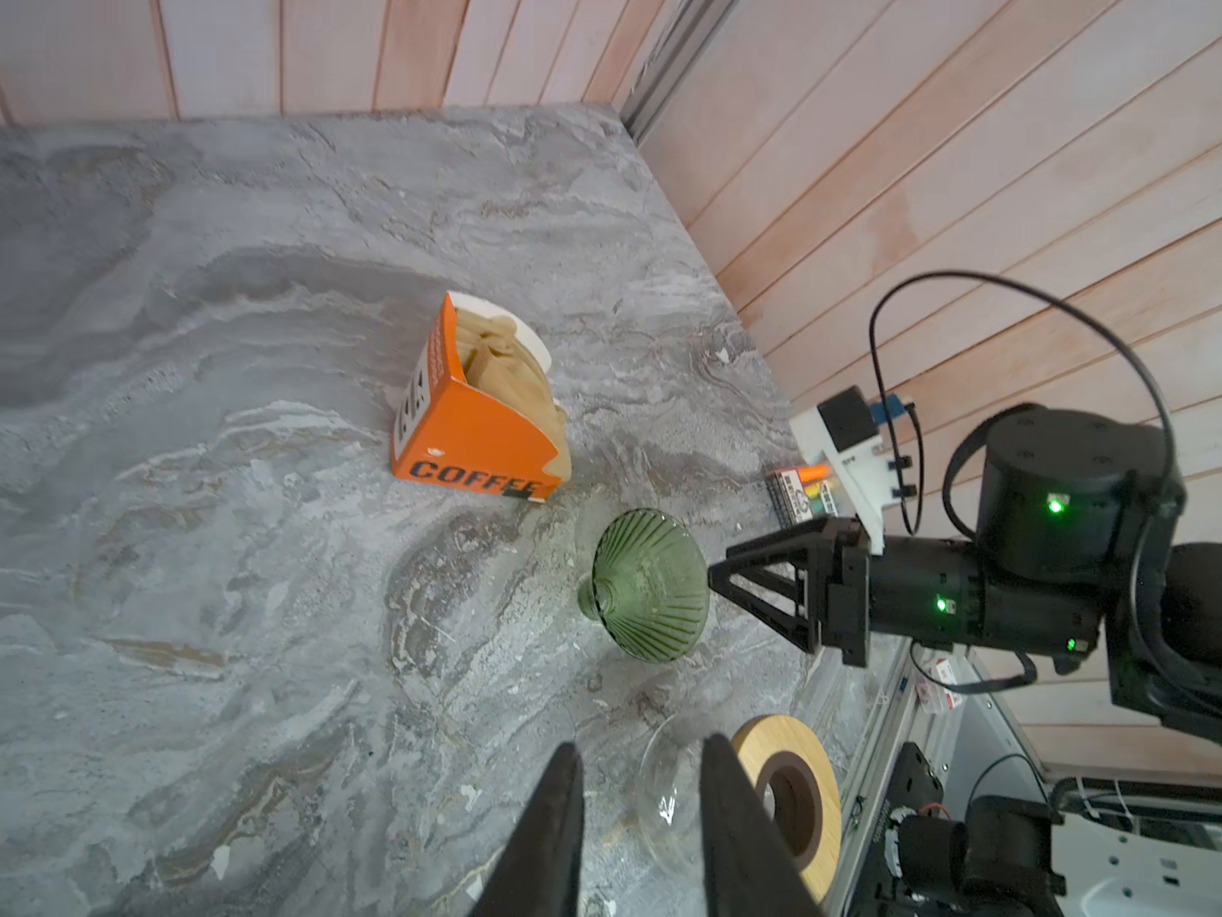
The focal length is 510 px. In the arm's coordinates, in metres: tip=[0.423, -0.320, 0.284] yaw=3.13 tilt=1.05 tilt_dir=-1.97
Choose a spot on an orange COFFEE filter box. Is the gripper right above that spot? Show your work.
Orange COFFEE filter box: pixel (465, 441)
Where the gripper would land: (378, 759)
Offset right in the image ≈ 0.004 m
Offset up in the image ≈ 0.159 m
Image right, in the arm's axes = (cos(yaw), sin(yaw)) = (cos(3.13), sin(3.13)) = (-1.000, 0.012)
Image up, in the arm's axes = (-sin(yaw), cos(yaw)) = (-0.012, -1.000)
Move = offset right * image right + offset up * image up = 0.004 * (-1.000, 0.012) + 0.159 * (-0.012, -1.000) = (-0.006, -0.159) m
New position = tip + move = (0.423, -0.320) + (-0.006, -0.159) = (0.417, -0.479) m
Distance to move = sqrt((-0.006)^2 + (-0.159)^2) = 0.159 m
Lined up (within 0.02 m)? 0.159 >= 0.02, so no
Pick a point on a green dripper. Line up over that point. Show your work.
Green dripper: pixel (648, 555)
Where the gripper would land: (378, 759)
Offset right in the image ≈ 0.140 m
Offset up in the image ≈ 0.116 m
Image right, in the arm's axes = (cos(yaw), sin(yaw)) = (cos(3.13), sin(3.13)) = (-1.000, 0.012)
Image up, in the arm's axes = (-sin(yaw), cos(yaw)) = (-0.012, -1.000)
Move = offset right * image right + offset up * image up = 0.140 * (-1.000, 0.012) + 0.116 * (-0.012, -1.000) = (-0.141, -0.114) m
New position = tip + move = (0.423, -0.320) + (-0.141, -0.114) = (0.282, -0.434) m
Distance to move = sqrt((-0.141)^2 + (-0.114)^2) = 0.181 m
Lined up already (within 0.02 m)? 0.181 >= 0.02, so no
